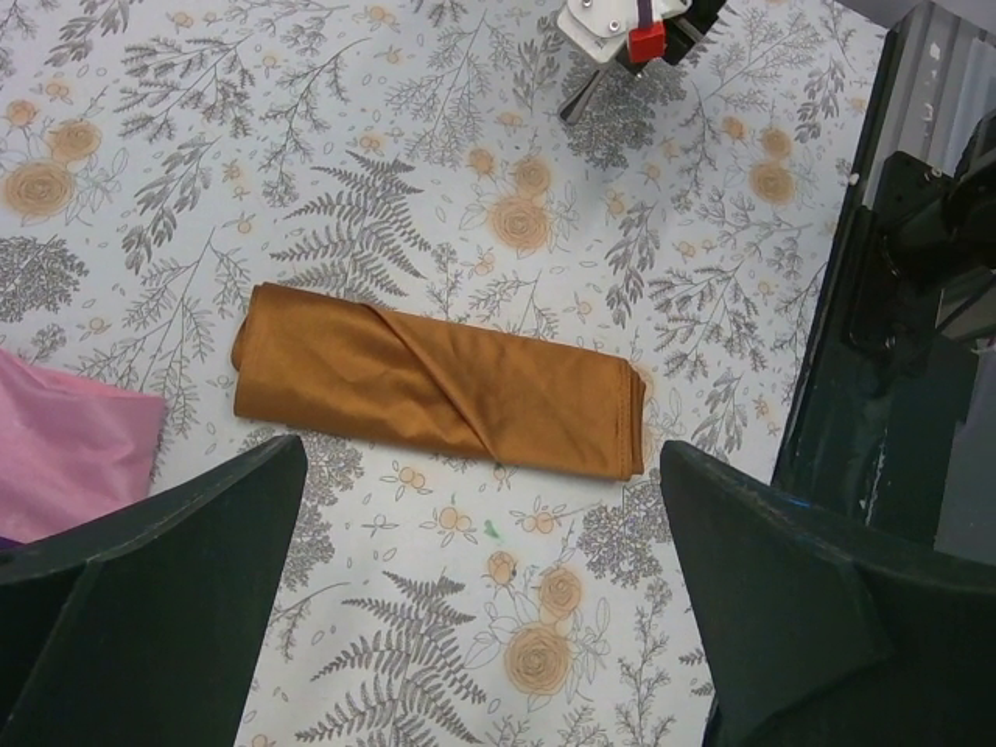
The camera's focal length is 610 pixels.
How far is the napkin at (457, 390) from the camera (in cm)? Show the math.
True size ≈ 25.4 cm
Endpoints: (233, 345), (641, 427)
Size in pixels = √((641 - 233)² + (427 - 345)²) = 416 px
Depth = focal length · true size / size in pixels = 610 · 25.4 / 416 = 37.2 cm
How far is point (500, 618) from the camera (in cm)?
36.4
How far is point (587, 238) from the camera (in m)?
0.45
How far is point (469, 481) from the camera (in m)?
0.38
